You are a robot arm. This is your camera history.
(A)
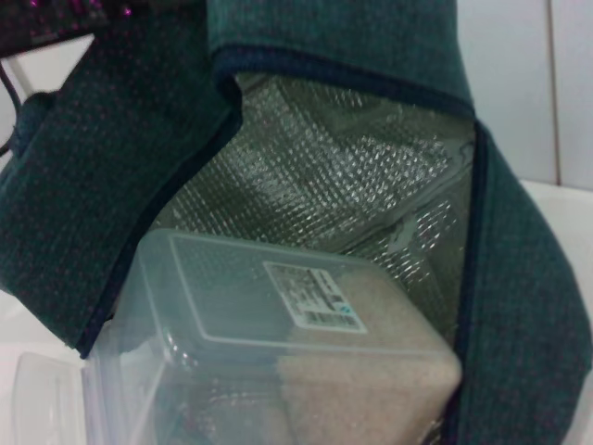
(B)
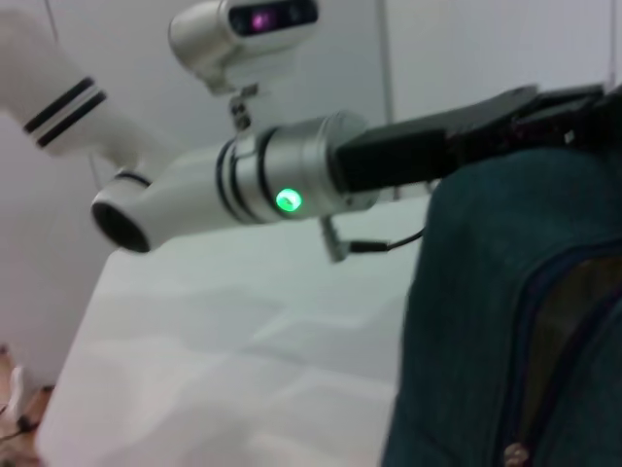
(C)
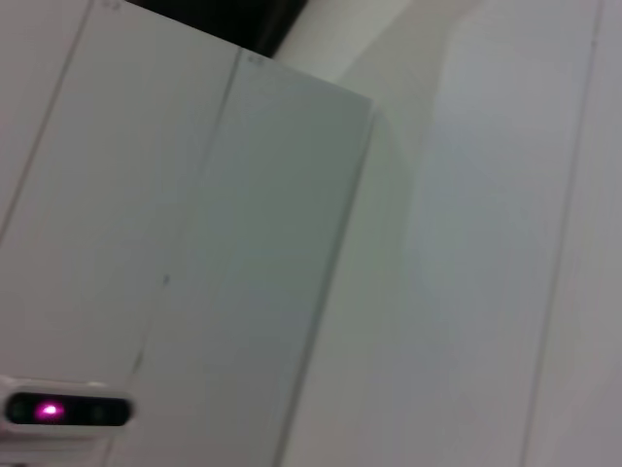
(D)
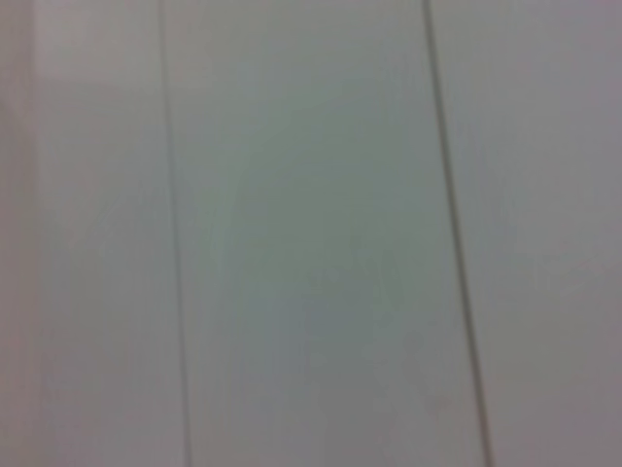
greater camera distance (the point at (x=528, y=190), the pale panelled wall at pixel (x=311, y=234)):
the pale panelled wall at pixel (x=311, y=234)
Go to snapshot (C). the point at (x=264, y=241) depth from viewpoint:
1152 millimetres
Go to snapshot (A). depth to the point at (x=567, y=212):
331 millimetres
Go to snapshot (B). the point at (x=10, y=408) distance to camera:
1545 millimetres
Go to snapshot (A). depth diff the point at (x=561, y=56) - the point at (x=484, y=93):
-49 millimetres
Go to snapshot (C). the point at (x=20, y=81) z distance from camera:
1037 millimetres
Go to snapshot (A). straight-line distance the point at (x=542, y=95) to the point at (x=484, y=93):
37 millimetres
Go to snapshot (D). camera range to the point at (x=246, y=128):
579 millimetres
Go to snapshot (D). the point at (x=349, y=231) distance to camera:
491 millimetres
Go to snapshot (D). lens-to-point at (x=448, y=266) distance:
427 millimetres
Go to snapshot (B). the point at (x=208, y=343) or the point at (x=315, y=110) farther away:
the point at (x=315, y=110)
